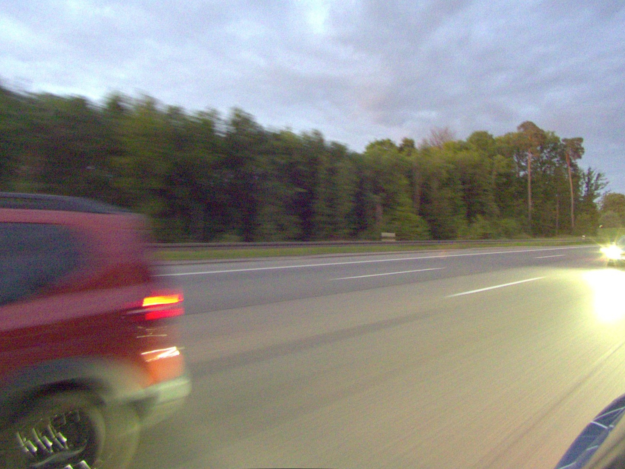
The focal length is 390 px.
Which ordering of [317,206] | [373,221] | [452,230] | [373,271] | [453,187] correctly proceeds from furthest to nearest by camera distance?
[453,187], [452,230], [373,221], [317,206], [373,271]

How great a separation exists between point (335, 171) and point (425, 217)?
1785cm

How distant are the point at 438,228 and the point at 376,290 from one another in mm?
55499

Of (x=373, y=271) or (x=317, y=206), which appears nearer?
(x=373, y=271)

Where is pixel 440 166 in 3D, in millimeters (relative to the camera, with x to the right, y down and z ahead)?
(20365, -10426, 62948)

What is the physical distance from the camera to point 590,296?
372 inches

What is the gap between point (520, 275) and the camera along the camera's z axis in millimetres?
13317

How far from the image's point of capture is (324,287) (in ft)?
33.1

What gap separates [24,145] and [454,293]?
129 feet

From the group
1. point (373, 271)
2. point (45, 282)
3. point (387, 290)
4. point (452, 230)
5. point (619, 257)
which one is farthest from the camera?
point (452, 230)

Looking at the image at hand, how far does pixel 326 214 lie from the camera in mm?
50238

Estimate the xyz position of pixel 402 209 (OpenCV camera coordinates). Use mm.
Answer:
(13346, -3605, 58163)

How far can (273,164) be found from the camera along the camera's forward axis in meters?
49.7

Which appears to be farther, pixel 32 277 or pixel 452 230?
pixel 452 230

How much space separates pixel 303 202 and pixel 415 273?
51489 millimetres

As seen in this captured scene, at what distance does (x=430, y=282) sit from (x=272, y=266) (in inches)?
257

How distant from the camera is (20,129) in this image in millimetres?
35917

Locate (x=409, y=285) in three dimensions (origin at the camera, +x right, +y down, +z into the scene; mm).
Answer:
(2602, 1336, 10654)

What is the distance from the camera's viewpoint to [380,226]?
55.3 meters

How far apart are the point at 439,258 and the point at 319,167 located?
3432 cm

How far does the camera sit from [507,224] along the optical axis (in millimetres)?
72896

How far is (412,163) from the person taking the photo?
2769 inches

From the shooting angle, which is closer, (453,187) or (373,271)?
(373,271)
